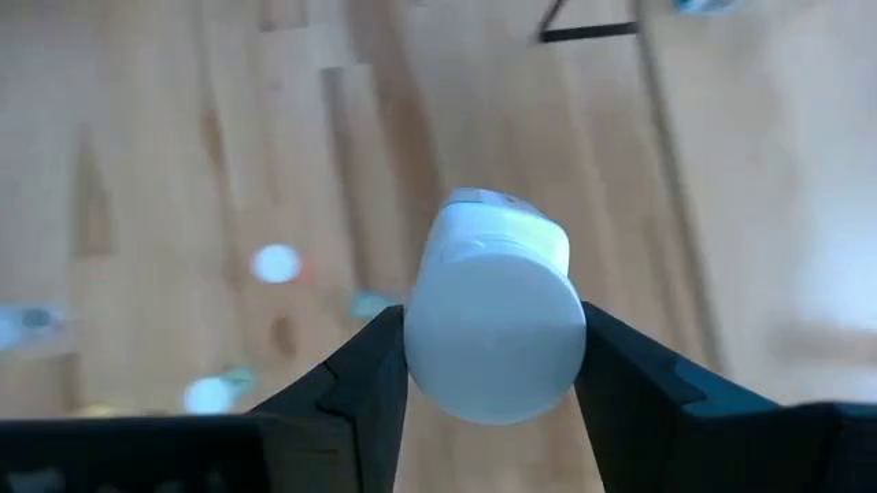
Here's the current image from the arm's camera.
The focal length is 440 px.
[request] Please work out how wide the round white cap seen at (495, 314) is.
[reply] Approx. 1.5 inches
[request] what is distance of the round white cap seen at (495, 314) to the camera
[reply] Approx. 3.5 inches
